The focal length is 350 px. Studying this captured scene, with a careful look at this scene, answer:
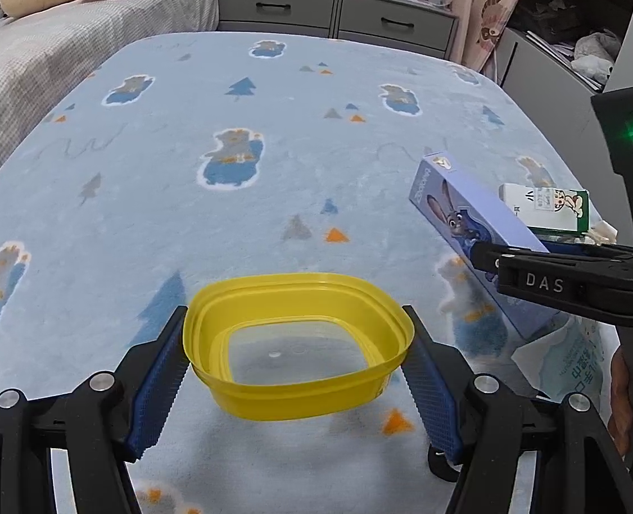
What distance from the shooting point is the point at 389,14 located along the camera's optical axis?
40.69 inches

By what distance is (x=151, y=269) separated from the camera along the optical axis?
0.665ft

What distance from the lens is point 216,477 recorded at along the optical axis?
137 millimetres

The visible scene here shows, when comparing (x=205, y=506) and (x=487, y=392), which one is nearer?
(x=487, y=392)

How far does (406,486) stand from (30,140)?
0.455 m

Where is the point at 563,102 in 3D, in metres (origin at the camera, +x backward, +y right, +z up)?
(-0.759, 0.746, 0.438)

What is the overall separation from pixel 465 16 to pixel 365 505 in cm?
145.4

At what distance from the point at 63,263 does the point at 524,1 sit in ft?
5.276

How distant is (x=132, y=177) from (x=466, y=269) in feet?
0.895

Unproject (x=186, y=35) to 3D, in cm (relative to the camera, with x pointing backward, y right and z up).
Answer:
(-49.0, -22.6, 39.2)

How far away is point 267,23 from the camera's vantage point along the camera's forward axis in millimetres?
1063

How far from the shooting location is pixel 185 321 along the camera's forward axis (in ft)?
0.348

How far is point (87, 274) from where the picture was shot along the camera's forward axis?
0.630ft

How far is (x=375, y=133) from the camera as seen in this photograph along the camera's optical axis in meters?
0.335

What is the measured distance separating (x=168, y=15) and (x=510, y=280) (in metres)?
0.949

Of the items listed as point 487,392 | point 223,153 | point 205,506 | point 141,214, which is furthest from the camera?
point 223,153

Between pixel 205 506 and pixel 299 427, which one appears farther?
pixel 299 427

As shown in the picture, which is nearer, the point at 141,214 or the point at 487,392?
the point at 487,392

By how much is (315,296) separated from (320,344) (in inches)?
2.58

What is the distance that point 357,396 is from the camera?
101 millimetres

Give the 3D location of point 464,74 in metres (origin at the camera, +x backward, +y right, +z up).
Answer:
(-0.518, 0.272, 0.320)

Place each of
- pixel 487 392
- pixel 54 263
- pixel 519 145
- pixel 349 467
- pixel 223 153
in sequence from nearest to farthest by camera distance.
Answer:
1. pixel 487 392
2. pixel 349 467
3. pixel 54 263
4. pixel 223 153
5. pixel 519 145

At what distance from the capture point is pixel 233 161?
0.278 meters
